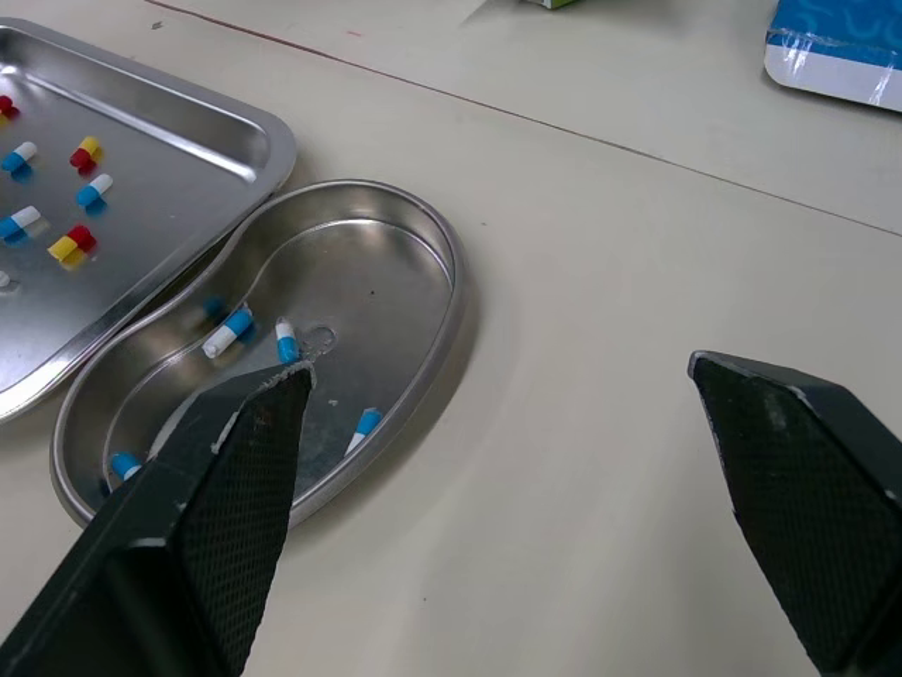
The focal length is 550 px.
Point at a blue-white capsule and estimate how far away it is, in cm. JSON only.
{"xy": [240, 320], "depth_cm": 23.3}
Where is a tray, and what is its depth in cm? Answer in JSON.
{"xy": [192, 155], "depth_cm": 30.8}
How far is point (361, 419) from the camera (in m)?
0.203
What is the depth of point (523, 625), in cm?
16.0
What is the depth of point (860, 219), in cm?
24.7
